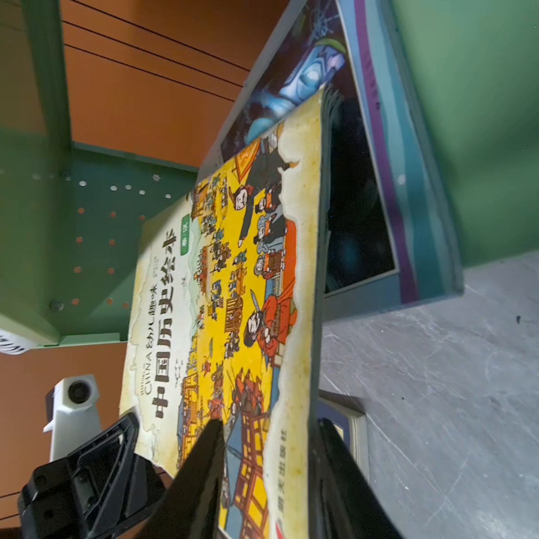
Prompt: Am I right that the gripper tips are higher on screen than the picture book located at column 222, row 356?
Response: No.

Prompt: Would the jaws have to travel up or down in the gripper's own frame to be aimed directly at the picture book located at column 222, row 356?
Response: Shift down.

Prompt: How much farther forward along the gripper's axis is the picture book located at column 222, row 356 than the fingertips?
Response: The picture book located at column 222, row 356 is 5.6 cm ahead.

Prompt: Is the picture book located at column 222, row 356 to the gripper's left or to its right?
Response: Confirmed: left.

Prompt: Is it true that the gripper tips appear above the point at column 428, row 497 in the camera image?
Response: Yes.

